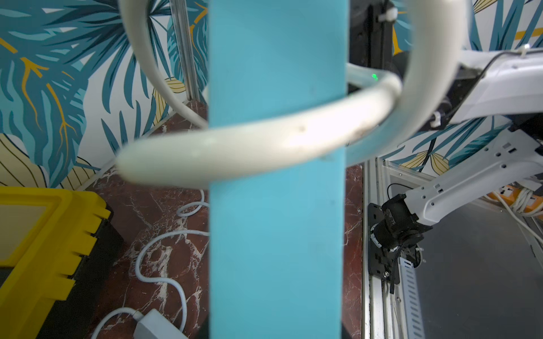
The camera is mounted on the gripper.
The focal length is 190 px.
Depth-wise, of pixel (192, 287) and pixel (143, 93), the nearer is pixel (192, 287).
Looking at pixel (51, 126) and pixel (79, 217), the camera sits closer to pixel (79, 217).
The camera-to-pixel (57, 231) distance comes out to twenty-five centimetres.
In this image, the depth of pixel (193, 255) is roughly forty-two centimetres.
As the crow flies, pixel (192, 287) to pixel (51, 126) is forty-four centimetres.
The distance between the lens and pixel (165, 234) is forty-four centimetres.
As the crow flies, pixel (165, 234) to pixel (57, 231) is twenty centimetres.
